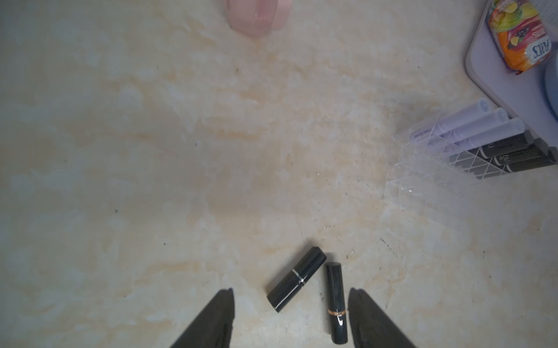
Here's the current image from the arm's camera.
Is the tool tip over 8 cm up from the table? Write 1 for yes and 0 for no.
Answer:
1.
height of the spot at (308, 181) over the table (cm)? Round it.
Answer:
0 cm.
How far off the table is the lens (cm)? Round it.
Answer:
22 cm.
